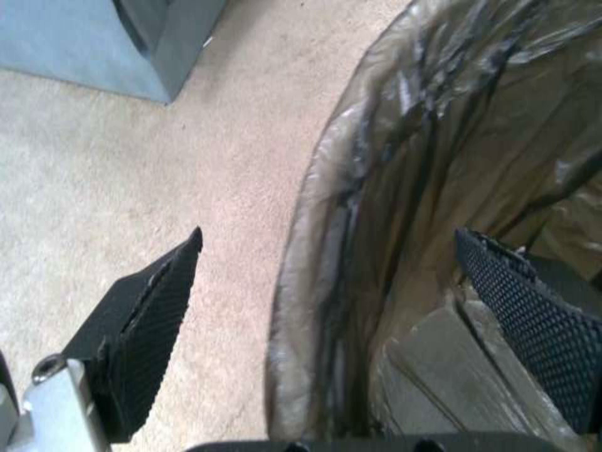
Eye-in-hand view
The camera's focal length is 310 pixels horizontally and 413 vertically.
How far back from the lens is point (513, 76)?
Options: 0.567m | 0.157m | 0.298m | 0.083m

0.157m

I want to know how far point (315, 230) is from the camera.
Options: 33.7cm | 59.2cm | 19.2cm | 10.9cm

10.9cm

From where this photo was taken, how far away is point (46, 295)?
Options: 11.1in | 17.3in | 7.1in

17.3in

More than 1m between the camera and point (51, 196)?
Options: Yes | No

No

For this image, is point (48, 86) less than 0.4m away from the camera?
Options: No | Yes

No

